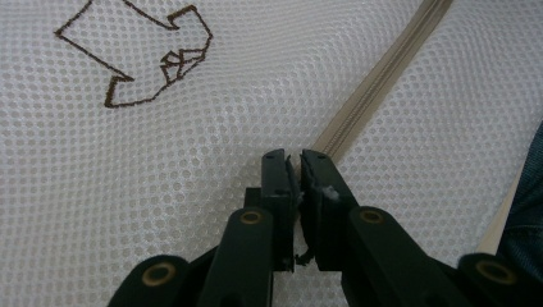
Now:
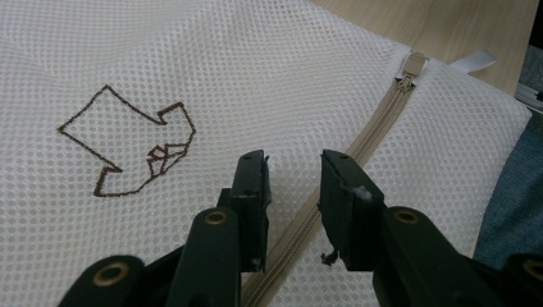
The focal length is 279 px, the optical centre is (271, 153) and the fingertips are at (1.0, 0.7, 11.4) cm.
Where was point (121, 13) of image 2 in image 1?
out of view
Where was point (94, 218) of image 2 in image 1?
[107, 129]
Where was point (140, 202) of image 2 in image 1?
[157, 109]
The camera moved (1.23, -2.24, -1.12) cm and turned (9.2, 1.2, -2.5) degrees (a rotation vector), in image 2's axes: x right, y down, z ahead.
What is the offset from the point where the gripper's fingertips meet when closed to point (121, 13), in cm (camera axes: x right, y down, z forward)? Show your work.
Same point in image 1: out of view, so can't triangulate
Depth ≈ 18.3 cm
Right of the camera ≈ -10.0 cm
Down from the camera ≈ -9.3 cm
Offset = (right, down, depth) - fingertips = (-10.0, -9.3, 18.3) - (1.0, 0.7, 11.4) = (-11.0, -10.0, 6.9) cm
Between the fingers? no
